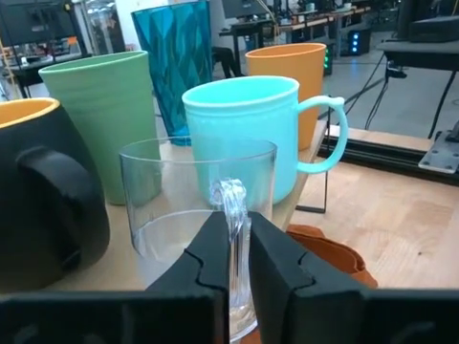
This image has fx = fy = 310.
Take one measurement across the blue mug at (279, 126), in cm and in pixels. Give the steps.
Real span ≈ 11.4 cm
Opposite edges: (222, 80), (331, 168)
Apparent span = √((331 − 222)² + (168 − 80)²) = 140 px
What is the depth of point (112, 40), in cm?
462.6
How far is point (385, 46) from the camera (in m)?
0.947
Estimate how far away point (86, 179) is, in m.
0.150
